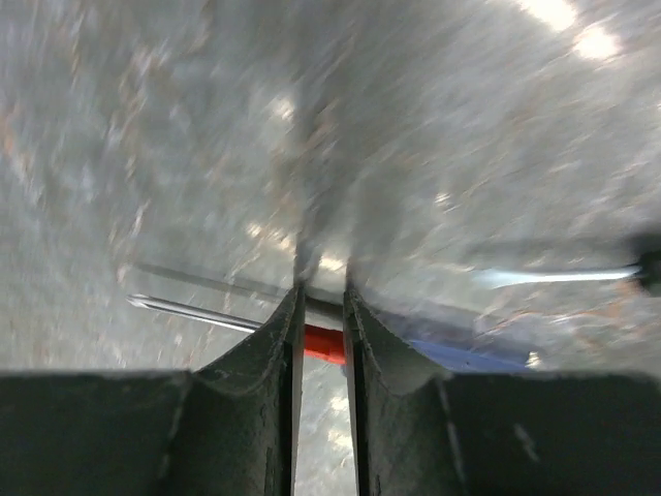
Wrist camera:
[request] quick q: point [605, 173] farther from cam than point [140, 219]?
[reply] No.
[request] how far is it point [614, 265] to point [459, 186]
In centimeters, please. Digits only.
[reply] 6.1
[request] Need depth of point [614, 265] from the camera. In centimeters, please. Digits only.
[reply] 13.0
[request] Please report the distance between the lens and point [459, 186]. In centimeters, please. Digits only.
[reply] 11.5
[request] Kindly provide the distance between point [568, 159] and point [280, 69]. In centimeters, please. Digits only.
[reply] 7.8
[request] camera to point [568, 159] distance pls
In centimeters, please. Digits only.
[reply] 10.7
